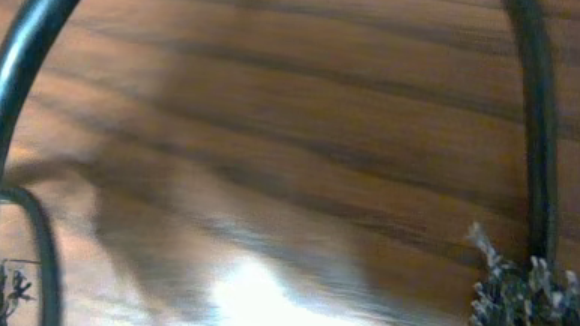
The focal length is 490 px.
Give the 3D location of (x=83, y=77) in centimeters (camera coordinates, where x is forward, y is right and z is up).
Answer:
(11.3, -5.0, 2.1)

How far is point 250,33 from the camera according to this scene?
10.5 centimetres

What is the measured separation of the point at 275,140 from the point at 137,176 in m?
0.035

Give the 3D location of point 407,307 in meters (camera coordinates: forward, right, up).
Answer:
(0.105, 0.024, -0.029)

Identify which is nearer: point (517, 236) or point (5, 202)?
point (517, 236)

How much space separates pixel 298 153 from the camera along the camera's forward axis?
10.6 cm

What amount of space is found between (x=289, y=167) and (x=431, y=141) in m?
0.029

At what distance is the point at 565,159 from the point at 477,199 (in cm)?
1.7

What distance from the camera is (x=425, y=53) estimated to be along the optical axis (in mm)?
99

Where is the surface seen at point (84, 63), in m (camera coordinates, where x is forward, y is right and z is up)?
(0.113, -0.050, 0.024)

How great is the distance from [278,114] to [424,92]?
30mm

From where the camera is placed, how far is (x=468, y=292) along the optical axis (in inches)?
4.02

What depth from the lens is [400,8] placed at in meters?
0.099

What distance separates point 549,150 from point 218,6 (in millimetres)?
72

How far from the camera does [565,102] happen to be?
96mm

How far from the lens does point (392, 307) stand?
105 mm

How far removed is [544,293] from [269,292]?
53 millimetres

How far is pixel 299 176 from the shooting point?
0.106 meters

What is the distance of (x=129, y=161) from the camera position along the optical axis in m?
0.113
